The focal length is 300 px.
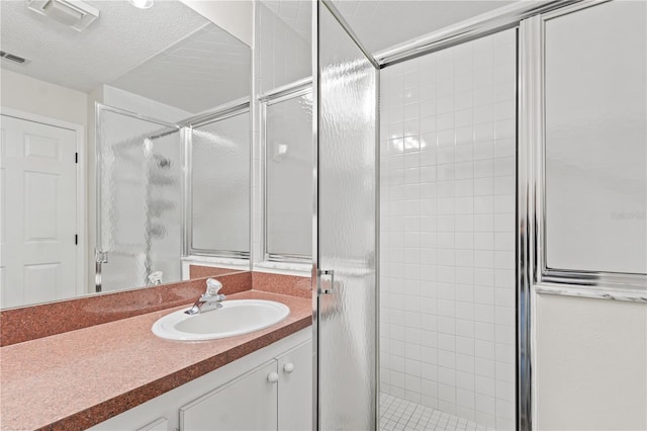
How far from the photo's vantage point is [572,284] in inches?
46.8

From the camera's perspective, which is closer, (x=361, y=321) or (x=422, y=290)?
(x=361, y=321)

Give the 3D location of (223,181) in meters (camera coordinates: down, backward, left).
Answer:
(-0.19, -1.74, 0.57)

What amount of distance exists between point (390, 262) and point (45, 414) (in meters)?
1.94

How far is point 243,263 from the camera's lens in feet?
5.86

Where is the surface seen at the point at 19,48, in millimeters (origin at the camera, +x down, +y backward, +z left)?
(-536, -975, 974)

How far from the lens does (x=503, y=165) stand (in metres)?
1.82

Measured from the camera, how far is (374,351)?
1314 millimetres

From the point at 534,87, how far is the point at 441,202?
0.93 metres

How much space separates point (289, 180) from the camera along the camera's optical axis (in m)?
1.83

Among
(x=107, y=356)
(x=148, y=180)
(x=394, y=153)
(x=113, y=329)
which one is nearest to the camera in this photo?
(x=107, y=356)

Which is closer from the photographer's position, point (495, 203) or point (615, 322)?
point (615, 322)

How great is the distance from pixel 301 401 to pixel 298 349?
20cm

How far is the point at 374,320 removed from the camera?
1.34 m

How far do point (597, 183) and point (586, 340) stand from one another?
59cm

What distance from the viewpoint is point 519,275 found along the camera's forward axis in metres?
1.24

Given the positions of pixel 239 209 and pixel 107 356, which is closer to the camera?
pixel 107 356

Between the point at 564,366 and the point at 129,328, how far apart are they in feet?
5.36

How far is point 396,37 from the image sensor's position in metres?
2.03

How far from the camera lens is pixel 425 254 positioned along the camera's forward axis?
2094 millimetres

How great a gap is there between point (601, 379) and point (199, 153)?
6.43 ft

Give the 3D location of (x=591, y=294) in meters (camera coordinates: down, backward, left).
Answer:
(0.30, -1.15, -1.02)

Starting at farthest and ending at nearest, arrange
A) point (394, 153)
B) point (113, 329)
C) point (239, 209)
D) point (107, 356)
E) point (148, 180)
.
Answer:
point (394, 153) → point (239, 209) → point (148, 180) → point (113, 329) → point (107, 356)
